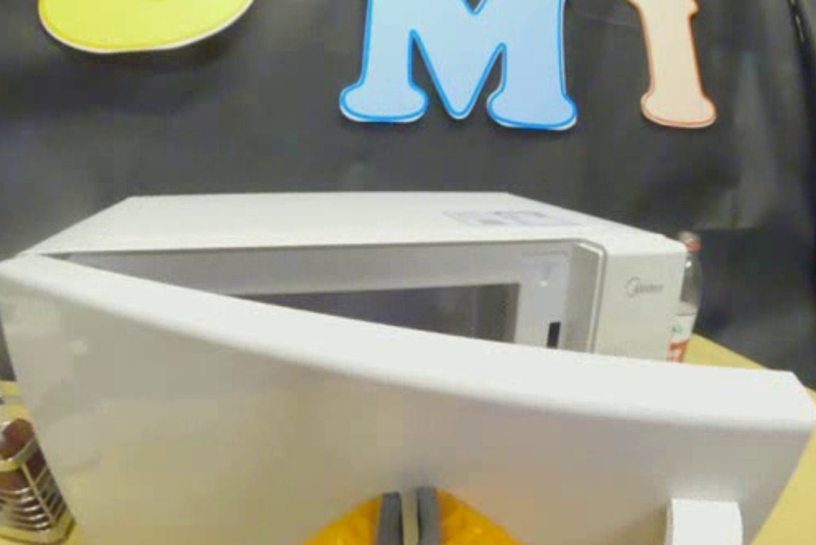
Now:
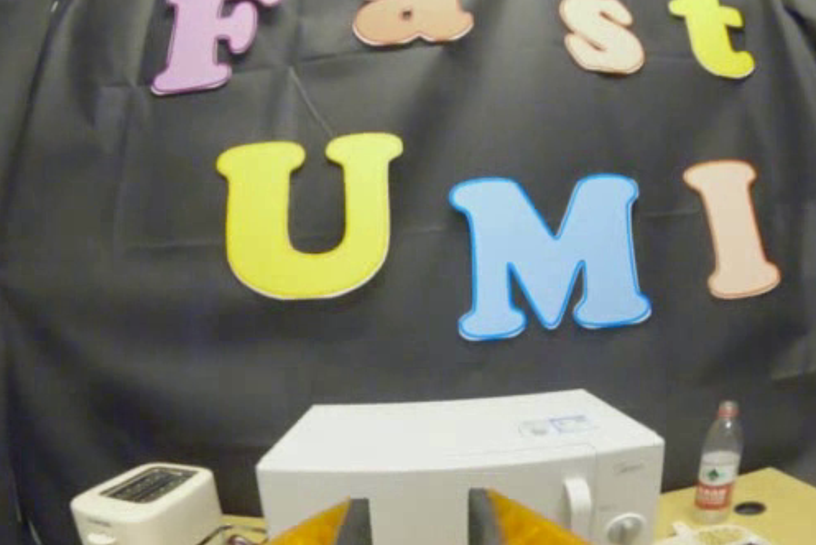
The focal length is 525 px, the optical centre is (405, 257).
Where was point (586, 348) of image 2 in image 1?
[498, 150]
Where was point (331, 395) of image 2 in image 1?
[157, 187]
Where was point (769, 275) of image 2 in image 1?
[705, 111]
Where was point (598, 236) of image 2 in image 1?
[524, 22]
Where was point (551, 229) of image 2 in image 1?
[470, 3]
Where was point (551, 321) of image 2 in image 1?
[459, 109]
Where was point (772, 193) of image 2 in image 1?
[711, 33]
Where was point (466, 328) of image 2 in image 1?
[349, 103]
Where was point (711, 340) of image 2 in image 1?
[641, 168]
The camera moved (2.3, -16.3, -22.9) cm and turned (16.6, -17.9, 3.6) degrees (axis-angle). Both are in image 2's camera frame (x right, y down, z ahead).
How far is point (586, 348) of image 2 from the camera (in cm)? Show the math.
In image 1: (498, 150)
Lens distortion: too large to triangulate
Estimated depth: about 90.1 cm
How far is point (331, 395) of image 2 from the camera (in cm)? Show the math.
In image 1: (157, 187)
Lens distortion: too large to triangulate
Estimated depth: about 88.2 cm
